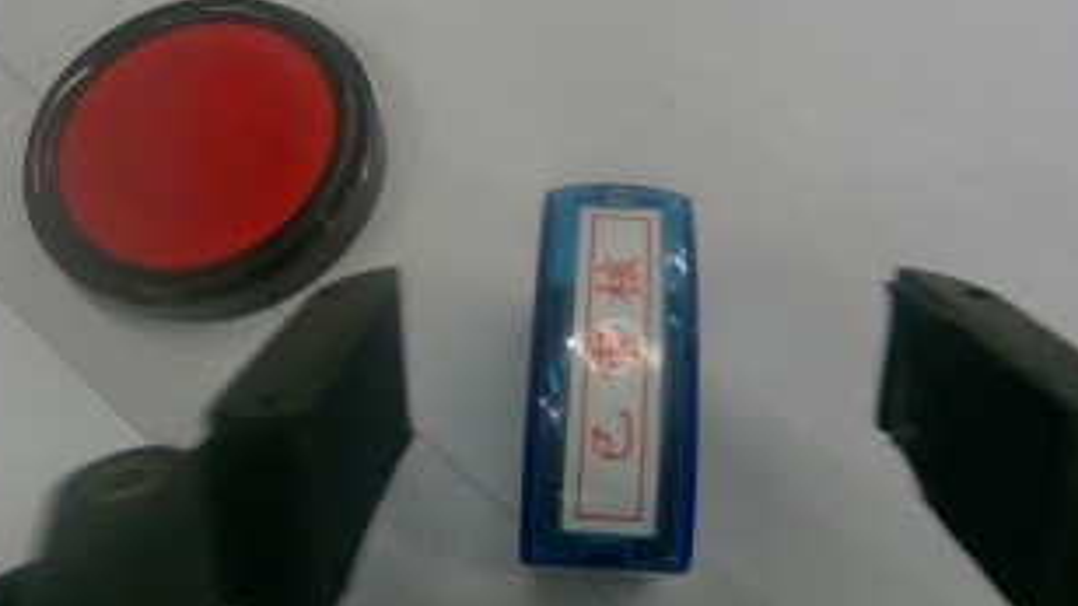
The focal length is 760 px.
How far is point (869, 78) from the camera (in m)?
0.166
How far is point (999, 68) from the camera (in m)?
0.167
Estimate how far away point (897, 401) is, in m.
0.094
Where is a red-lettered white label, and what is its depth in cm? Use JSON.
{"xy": [617, 341], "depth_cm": 8.7}
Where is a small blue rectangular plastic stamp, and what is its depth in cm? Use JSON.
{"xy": [610, 394], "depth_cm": 8.6}
